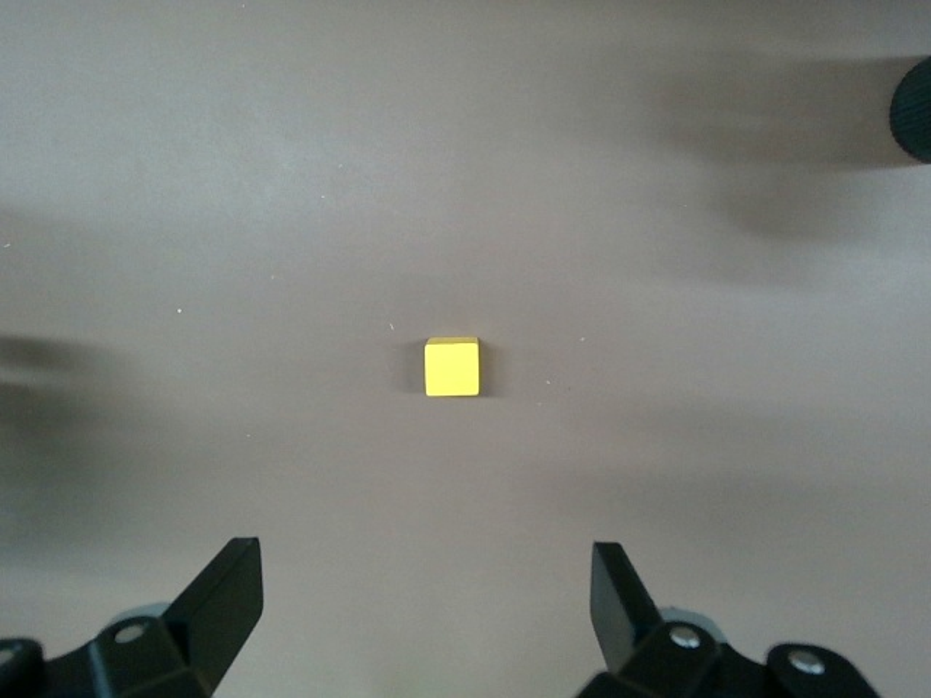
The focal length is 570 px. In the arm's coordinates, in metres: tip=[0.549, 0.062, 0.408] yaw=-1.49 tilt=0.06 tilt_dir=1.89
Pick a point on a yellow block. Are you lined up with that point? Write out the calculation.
Yellow block: at (451, 356)
Where the gripper would land: (475, 364)
Gap right in the image ≈ -0.022 m
Gap up in the image ≈ 0.008 m
Image right, in the arm's axes = (cos(yaw), sin(yaw)) = (cos(-1.49), sin(-1.49)) = (0.081, -0.997)
Image up, in the arm's axes = (-sin(yaw), cos(yaw)) = (0.997, 0.081)
Move = gap right × image right + gap up × image up = -0.022 × (0.081, -0.997) + 0.008 × (0.997, 0.081) = (0.006, 0.023) m
Goal = tip + move = (0.549, 0.062) + (0.006, 0.023) = (0.555, 0.085) m
Distance to move = √(0.006² + 0.023²) = 0.024 m
Lined up (within 0.02 m)? 0.024 ≥ 0.02, so no
